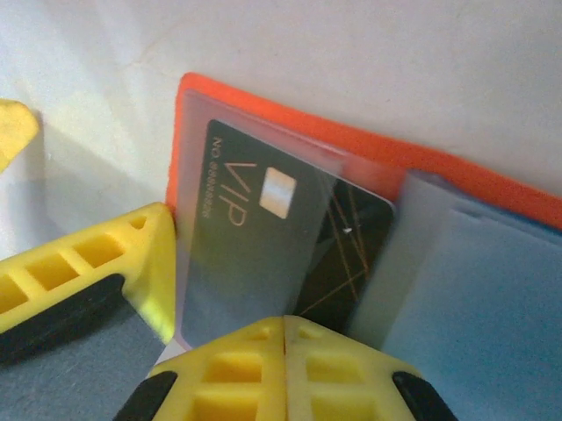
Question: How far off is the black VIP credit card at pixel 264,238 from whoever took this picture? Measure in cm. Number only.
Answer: 9.8

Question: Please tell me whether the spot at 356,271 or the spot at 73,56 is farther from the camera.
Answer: spot at 73,56

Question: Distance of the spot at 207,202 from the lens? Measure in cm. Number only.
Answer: 10.8

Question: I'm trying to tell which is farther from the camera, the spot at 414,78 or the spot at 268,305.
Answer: spot at 268,305

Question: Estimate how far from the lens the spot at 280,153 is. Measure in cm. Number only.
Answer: 8.8

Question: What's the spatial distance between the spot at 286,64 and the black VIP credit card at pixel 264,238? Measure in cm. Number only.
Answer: 4.6

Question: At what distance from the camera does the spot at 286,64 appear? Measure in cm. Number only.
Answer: 8.3

